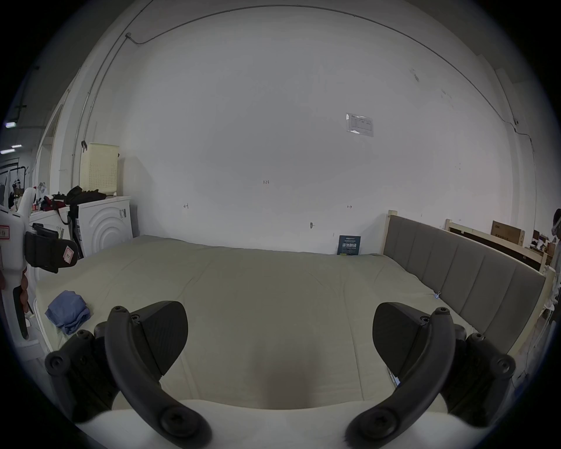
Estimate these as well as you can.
Q1. What distance separates the spot at pixel (242, 113) from the spot at pixel (216, 122)?
(a) 0.209 m (b) 0.045 m (c) 0.075 m (d) 0.125 m
A1. a

Q2. How far is the spot at pixel (216, 122) from me, looking through this camera?
(a) 1.058 m (b) 2.121 m
A2. a

Q3. Need to know how much deeper the spot at pixel (332, 164) is than the spot at pixel (398, 250).
(a) 0.197 m (b) 0.461 m (c) 0.301 m (d) 0.707 m
A3. a

Q4. If I'm looking through this camera, how far away is the spot at pixel (371, 306)?
(a) 0.254 m (b) 0.120 m (c) 1.134 m (d) 0.537 m
A4. d

Q5. How far is the spot at pixel (184, 110) from the spot at pixel (371, 306)?
(a) 1.807 m (b) 3.728 m (c) 0.425 m (d) 0.876 m
A5. a

Q6. which of the spot at pixel (176, 210) and the spot at pixel (242, 113) does the camera see from farther away
(a) the spot at pixel (176, 210) (b) the spot at pixel (242, 113)
A6. a

